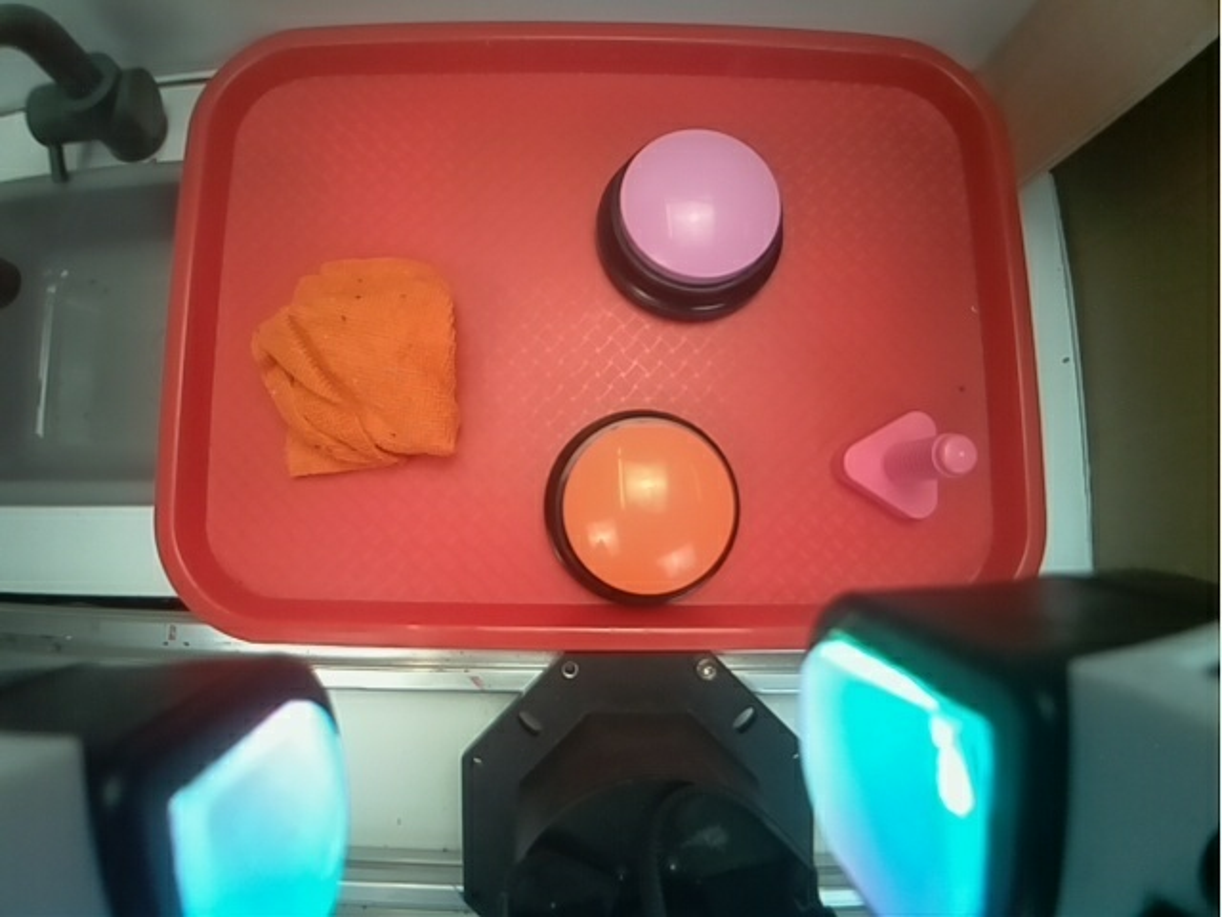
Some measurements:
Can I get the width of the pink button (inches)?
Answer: about 2.7 inches
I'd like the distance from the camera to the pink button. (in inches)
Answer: about 10.5 inches
